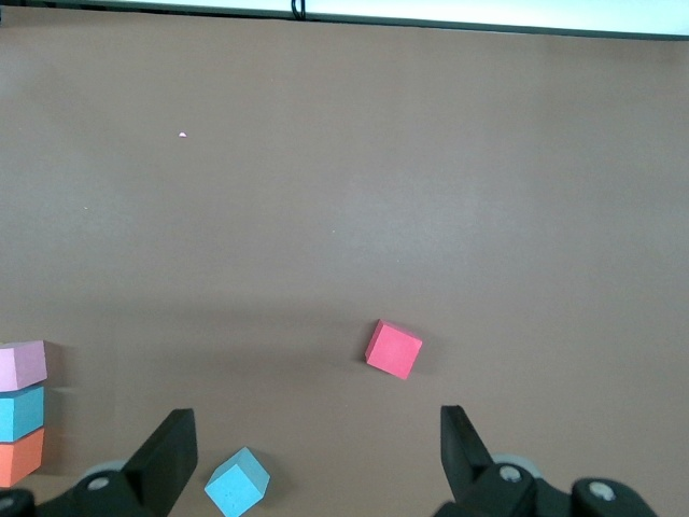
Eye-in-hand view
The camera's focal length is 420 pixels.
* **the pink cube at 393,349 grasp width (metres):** 0.065
